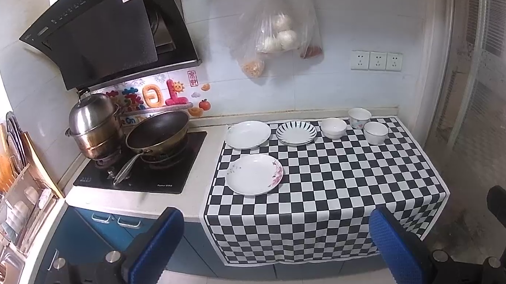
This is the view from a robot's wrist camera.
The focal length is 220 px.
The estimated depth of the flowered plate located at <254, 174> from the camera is 745 mm.
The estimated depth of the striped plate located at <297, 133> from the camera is 916 mm.
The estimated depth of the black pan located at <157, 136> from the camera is 828 mm.
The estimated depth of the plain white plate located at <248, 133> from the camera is 942 mm.
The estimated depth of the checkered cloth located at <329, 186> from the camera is 669 mm.
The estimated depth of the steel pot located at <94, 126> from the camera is 647 mm.
